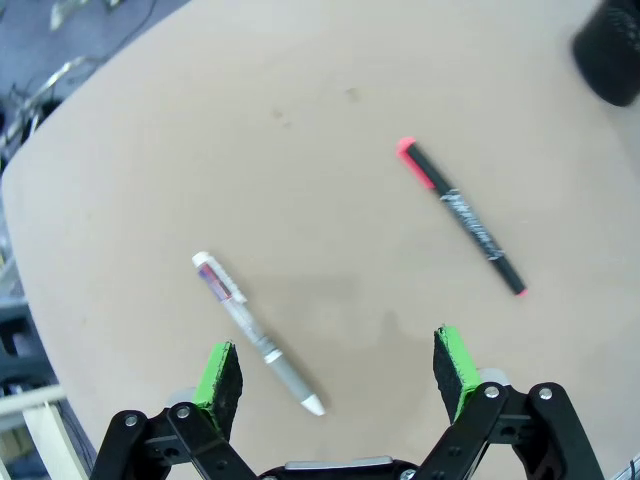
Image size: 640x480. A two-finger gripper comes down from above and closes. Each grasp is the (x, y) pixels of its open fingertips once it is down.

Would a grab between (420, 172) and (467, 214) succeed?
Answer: No

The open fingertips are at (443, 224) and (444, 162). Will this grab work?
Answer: No

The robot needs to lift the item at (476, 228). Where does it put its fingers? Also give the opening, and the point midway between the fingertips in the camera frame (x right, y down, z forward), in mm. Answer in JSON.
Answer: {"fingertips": [[433, 233], [475, 180]], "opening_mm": 49, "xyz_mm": [93, -26, 236]}

